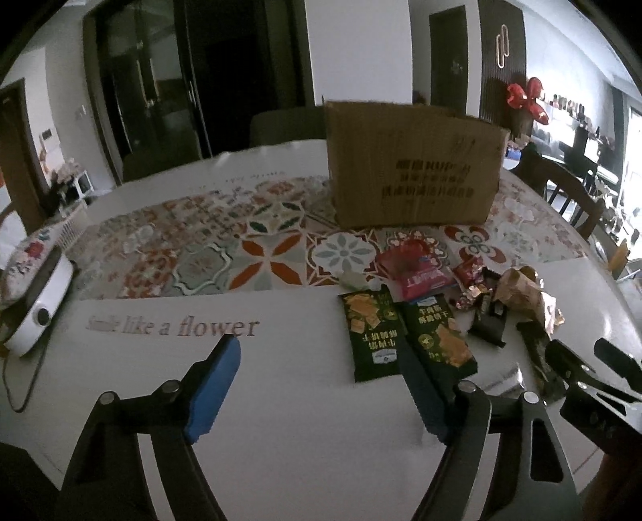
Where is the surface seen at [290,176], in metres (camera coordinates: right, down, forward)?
(-0.056, -0.196, 0.474)

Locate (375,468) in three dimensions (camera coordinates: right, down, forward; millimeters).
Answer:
(39, 135, 127)

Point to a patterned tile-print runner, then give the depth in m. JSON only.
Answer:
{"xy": [200, 248], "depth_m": 0.323}

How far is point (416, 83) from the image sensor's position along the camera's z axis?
270.7cm

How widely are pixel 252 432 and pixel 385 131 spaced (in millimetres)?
303

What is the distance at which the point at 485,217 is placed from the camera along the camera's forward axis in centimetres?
30.0

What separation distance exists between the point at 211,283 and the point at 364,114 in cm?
25.1

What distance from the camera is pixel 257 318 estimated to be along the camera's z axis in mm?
230

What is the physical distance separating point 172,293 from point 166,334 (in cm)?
6.2

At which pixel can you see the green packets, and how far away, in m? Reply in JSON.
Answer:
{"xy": [399, 330], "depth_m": 0.197}

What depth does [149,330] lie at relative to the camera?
22.4 cm

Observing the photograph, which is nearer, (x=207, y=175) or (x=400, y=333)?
(x=400, y=333)

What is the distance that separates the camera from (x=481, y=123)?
20.3 cm

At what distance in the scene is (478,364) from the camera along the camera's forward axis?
0.560 feet

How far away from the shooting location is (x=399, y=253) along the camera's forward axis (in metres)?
0.261

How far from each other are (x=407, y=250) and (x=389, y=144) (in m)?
0.120

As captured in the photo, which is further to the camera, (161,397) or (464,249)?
(464,249)

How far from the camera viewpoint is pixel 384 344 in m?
0.189
